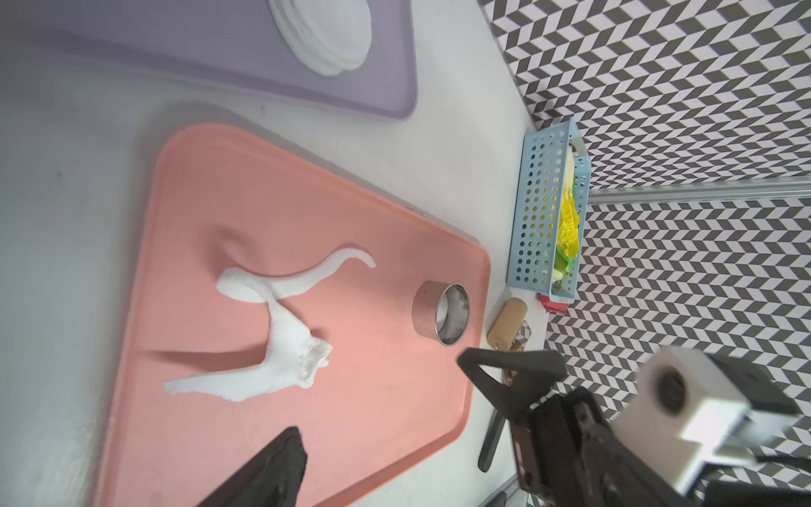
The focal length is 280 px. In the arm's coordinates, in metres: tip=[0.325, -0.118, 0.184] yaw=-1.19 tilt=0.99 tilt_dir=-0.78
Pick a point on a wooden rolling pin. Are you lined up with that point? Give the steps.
Wooden rolling pin: pixel (507, 324)
Where the gripper would land if it went straight down: (219, 325)
Error right in the image ~ 0.419 m
Error up in the image ~ -0.102 m
Image right, in the arm's axes = (cos(yaw), sin(yaw)) = (cos(-1.19), sin(-1.19)) = (0.372, -0.928)
Image up, in the arm's axes = (-sin(yaw), cos(yaw)) = (0.928, 0.372)
Move = error right * image right + error up * image up = 0.419 * (0.372, -0.928) + (-0.102) * (0.928, 0.372) = (0.061, -0.427) m
Goal = tip + move = (0.325, -0.118) + (0.061, -0.427) = (0.386, -0.545) m
Length of the move = sqrt(0.061**2 + (-0.427)**2) = 0.431 m
Lined up (within 0.02 m)? 0.431 >= 0.02, so no
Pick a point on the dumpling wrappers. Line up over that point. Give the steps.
Dumpling wrappers: pixel (324, 30)
Where the gripper would land if it went straight down: (219, 325)
Error right in the image ~ 0.069 m
Error up in the image ~ 0.193 m
Image right, in the arm's axes = (cos(yaw), sin(yaw)) = (cos(-1.19), sin(-1.19)) = (0.372, -0.928)
Image up, in the arm's axes = (-sin(yaw), cos(yaw)) = (0.928, 0.372)
Move = error right * image right + error up * image up = 0.069 * (0.372, -0.928) + 0.193 * (0.928, 0.372) = (0.205, 0.008) m
Goal = tip + move = (0.325, -0.118) + (0.205, 0.008) = (0.530, -0.110) m
Length of the move = sqrt(0.205**2 + 0.008**2) = 0.205 m
Lined up before the move (within 0.02 m)? 0.205 >= 0.02, so no
